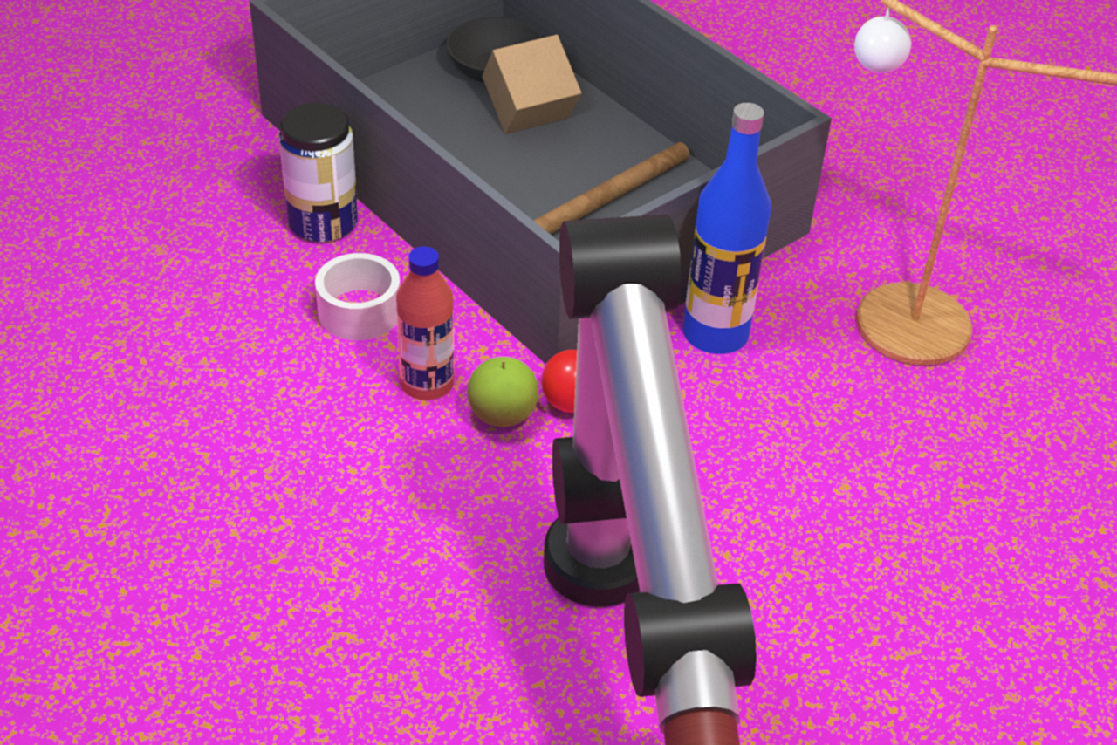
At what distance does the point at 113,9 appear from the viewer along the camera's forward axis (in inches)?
86.91

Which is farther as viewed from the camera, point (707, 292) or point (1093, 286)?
point (1093, 286)

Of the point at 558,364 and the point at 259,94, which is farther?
the point at 259,94

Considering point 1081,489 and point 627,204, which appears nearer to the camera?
point 1081,489

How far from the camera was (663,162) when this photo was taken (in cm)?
196.3

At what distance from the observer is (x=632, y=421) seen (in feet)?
4.028

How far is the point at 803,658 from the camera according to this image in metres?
1.468

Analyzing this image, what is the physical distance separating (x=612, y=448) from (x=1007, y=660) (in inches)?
17.18

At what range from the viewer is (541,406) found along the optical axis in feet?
5.534

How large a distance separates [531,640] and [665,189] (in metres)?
0.702

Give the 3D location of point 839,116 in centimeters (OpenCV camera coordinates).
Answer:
(37.3, -34.1, 209.0)

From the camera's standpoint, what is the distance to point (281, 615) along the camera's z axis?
1.479 meters

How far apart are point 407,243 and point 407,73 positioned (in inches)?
13.85

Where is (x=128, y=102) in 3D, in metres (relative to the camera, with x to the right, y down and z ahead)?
(-0.561, -0.352, 2.051)

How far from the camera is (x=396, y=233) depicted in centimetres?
188.3

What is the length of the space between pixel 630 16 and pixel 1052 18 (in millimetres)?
699

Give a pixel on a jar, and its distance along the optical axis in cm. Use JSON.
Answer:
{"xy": [318, 172], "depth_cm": 178.7}

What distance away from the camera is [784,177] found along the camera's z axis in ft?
5.910
